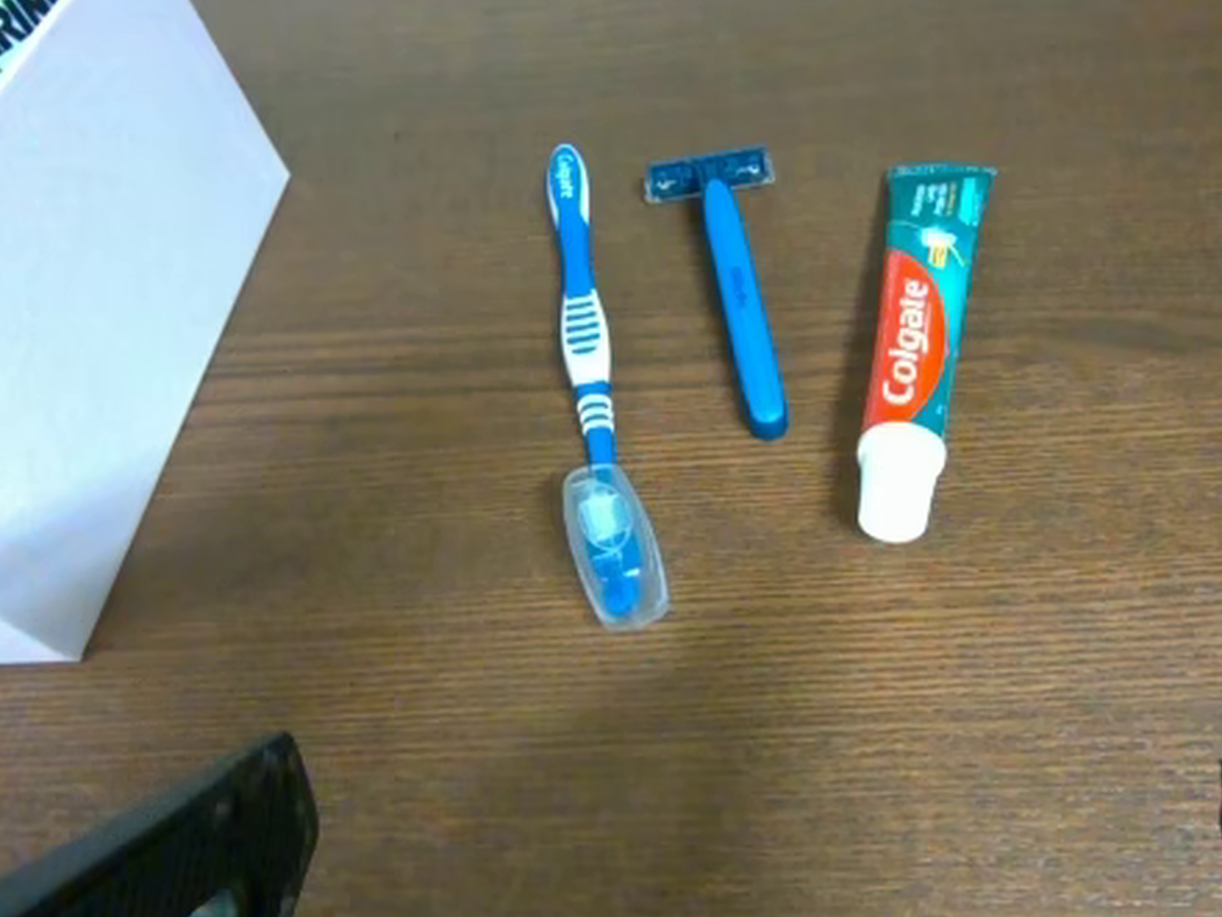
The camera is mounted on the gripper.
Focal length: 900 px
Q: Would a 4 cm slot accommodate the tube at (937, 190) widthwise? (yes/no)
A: yes
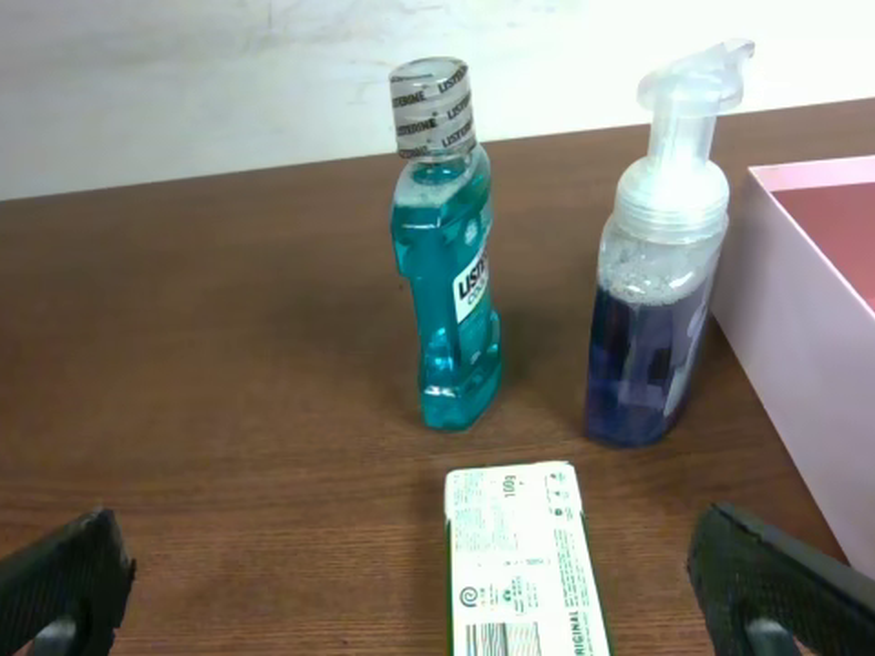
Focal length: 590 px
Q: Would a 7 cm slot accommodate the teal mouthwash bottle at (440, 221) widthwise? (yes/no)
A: yes
